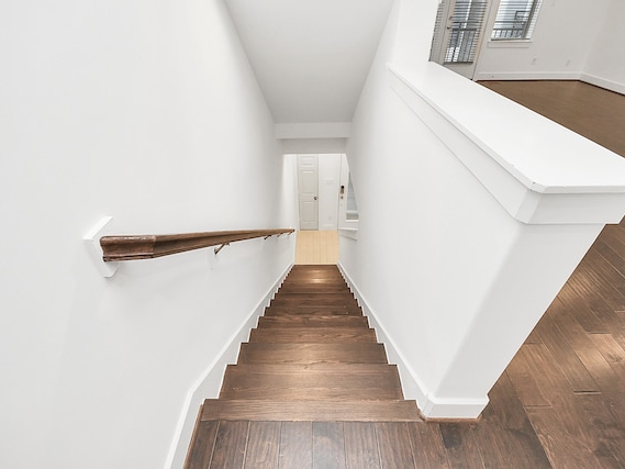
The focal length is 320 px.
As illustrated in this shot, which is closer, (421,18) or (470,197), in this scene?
(470,197)

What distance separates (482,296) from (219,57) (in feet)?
5.44

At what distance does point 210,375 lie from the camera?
58.4 inches

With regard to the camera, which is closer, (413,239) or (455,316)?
(455,316)

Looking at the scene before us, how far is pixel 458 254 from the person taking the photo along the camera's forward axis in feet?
3.33

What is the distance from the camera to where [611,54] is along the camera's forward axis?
16.1 ft

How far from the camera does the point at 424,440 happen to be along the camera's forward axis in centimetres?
129

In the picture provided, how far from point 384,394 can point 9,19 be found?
70.2 inches

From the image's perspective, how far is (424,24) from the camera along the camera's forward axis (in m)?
1.69

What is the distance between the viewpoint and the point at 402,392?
159 centimetres

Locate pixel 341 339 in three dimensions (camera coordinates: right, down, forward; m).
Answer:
(0.19, 0.69, 2.11)

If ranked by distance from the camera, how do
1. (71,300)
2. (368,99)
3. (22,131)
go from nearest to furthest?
1. (22,131)
2. (71,300)
3. (368,99)

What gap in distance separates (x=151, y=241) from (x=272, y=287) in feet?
9.18

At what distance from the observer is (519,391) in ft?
4.52

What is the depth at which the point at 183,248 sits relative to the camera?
3.24 ft

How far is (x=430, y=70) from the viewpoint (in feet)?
5.45

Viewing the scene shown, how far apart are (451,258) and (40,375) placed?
1085mm

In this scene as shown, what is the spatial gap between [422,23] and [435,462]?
6.65 feet

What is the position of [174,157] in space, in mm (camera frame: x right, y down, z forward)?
(-486, -270, 1124)

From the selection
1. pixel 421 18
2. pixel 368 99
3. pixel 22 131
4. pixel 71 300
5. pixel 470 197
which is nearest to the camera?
pixel 22 131

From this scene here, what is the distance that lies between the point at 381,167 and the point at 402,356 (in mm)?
1163

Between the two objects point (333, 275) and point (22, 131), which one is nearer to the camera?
point (22, 131)

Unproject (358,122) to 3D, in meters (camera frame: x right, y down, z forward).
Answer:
(0.47, -1.13, 3.25)
